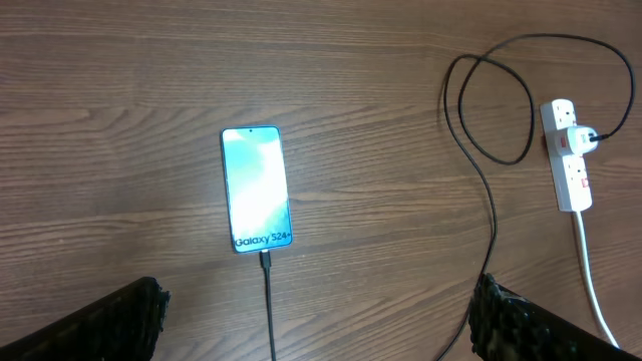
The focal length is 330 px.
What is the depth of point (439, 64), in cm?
54.3
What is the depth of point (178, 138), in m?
0.396
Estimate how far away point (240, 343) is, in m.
0.398
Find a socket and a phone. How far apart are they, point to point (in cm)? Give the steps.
Socket: pixel (574, 199), depth: about 58.2 cm
Phone: pixel (251, 144), depth: about 41.5 cm
Gap in the image plane: about 55.1 cm
Depth gap = 58.2 - 41.5 = 16.7 cm
Total distance = sqrt(gap in the image plane^2 + depth gap^2) = sqrt(55.1^2 + 16.7^2) = 57.6 cm
